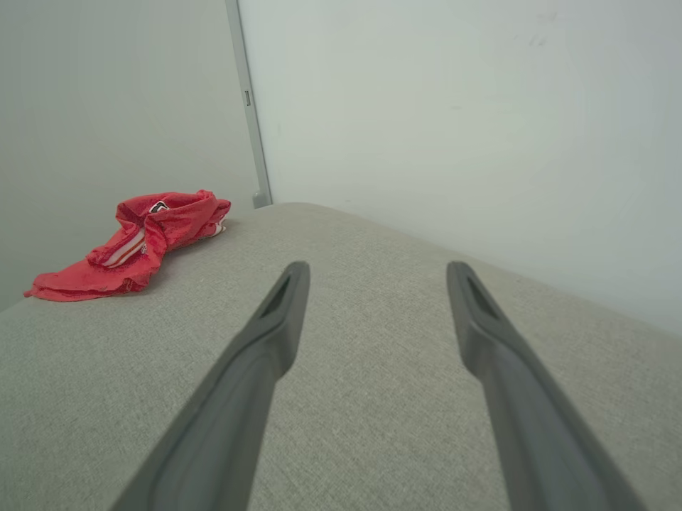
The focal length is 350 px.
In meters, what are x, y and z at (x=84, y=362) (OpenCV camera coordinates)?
(-0.230, 0.096, 0.327)

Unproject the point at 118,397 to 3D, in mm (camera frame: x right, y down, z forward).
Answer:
(-177, 113, 289)

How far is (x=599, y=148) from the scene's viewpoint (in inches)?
16.28

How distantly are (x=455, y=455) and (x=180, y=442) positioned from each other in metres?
0.209

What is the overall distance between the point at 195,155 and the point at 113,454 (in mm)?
784

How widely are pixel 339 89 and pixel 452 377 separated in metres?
0.629

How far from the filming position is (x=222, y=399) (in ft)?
0.224

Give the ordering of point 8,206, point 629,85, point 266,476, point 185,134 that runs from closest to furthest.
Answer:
1. point 266,476
2. point 629,85
3. point 8,206
4. point 185,134

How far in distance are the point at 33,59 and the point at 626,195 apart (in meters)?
0.995

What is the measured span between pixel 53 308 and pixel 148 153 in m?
0.528

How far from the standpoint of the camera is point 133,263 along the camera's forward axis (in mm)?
456

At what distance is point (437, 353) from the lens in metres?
0.290

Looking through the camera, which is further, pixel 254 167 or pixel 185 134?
pixel 254 167

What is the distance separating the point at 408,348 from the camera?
297mm

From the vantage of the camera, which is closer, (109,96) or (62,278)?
(62,278)

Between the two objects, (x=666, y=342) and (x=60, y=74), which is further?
(x=60, y=74)

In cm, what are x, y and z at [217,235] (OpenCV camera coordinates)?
(-18.4, -3.0, 53.6)

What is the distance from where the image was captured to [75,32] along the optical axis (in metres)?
0.667

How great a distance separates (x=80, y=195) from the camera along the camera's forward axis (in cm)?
77.2

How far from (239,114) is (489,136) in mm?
669

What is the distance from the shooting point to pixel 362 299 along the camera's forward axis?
36.4 centimetres

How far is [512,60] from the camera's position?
453 mm

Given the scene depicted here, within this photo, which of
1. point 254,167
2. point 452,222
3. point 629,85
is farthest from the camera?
point 254,167
